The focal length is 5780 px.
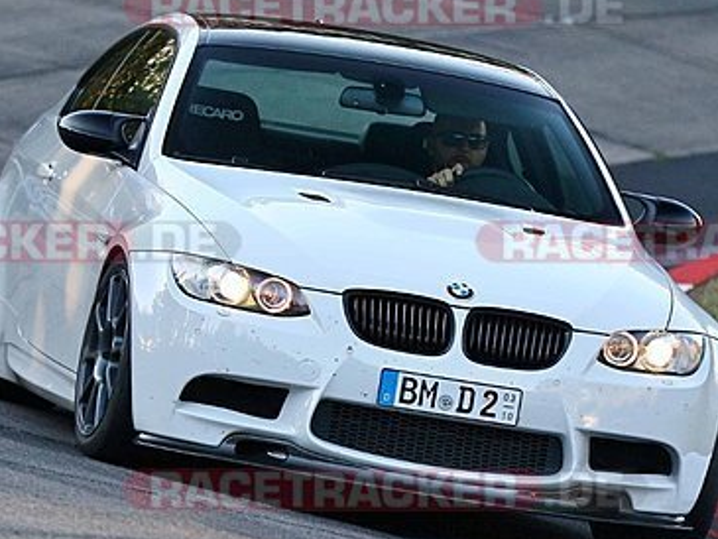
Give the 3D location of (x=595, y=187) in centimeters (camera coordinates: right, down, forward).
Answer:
(83, -29, 2026)

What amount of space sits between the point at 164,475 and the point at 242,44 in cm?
276

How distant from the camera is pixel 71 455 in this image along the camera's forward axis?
60.1 feet

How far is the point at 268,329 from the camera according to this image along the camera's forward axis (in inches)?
679

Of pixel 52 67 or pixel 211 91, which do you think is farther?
pixel 52 67

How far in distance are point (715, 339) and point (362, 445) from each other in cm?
159

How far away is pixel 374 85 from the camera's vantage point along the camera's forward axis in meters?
20.2

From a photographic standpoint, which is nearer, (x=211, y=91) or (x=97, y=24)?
(x=211, y=91)

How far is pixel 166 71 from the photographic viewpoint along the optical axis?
67.5ft

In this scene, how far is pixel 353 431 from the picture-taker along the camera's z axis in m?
17.2

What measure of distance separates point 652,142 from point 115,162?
15.5 m

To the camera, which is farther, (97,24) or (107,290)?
(97,24)

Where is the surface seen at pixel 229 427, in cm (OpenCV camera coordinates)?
(-39, 48, 1736)

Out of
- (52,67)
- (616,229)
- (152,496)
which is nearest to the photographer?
(152,496)

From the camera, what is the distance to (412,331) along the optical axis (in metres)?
17.4

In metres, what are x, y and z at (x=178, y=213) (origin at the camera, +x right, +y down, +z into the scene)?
(-0.57, -0.18, 18.19)

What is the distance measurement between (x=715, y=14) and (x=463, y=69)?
72.1 ft

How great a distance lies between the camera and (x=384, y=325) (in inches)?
684

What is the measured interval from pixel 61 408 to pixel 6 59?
50.7 ft

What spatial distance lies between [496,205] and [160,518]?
3.86 meters

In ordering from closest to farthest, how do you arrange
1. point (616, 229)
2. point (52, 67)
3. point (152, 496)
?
1. point (152, 496)
2. point (616, 229)
3. point (52, 67)

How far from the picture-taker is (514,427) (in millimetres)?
17356

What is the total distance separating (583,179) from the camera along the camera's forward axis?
66.8 ft
